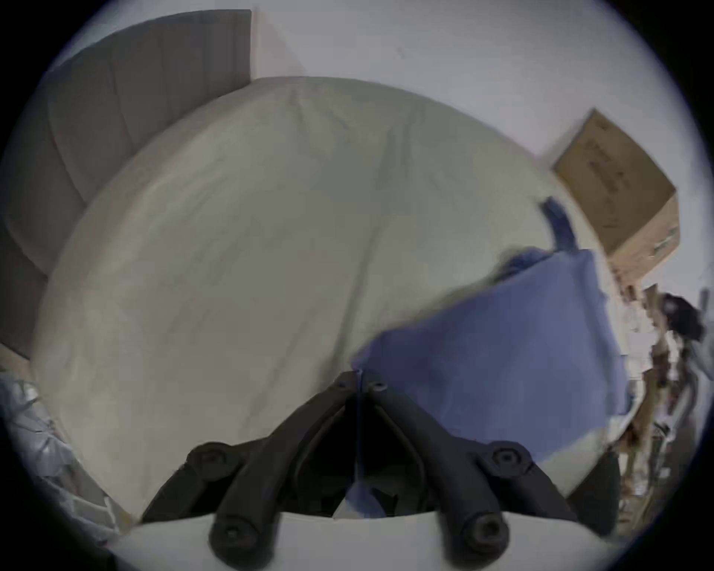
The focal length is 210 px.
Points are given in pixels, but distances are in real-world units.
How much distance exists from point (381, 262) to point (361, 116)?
1.146ft

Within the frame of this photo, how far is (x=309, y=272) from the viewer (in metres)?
0.160

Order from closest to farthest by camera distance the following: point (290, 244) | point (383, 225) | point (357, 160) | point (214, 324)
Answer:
point (214, 324) → point (290, 244) → point (383, 225) → point (357, 160)

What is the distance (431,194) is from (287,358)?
242mm

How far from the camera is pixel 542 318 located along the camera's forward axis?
0.606ft

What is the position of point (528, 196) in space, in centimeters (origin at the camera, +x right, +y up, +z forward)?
(40.2, 21.1, 35.8)

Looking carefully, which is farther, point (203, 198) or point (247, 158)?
point (247, 158)

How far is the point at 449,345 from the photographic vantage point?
155 mm

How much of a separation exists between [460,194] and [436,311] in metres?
0.194

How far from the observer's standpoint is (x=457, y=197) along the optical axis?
9.89 inches

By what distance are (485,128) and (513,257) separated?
824mm

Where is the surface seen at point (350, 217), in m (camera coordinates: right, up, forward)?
(-0.006, 0.065, 0.192)

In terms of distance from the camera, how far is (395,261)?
0.179m

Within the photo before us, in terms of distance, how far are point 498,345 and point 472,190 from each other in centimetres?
23.6

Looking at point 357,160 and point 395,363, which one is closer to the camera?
point 395,363

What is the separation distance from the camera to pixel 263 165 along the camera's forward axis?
0.208 m

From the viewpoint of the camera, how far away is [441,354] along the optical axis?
15.1 centimetres

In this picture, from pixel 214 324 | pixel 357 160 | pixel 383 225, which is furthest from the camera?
pixel 357 160

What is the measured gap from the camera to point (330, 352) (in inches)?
5.44

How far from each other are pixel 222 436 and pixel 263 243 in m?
0.150

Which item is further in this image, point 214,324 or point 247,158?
point 247,158

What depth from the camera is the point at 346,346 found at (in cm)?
14.2

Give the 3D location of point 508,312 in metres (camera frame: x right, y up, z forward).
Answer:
(0.153, -0.026, 0.179)
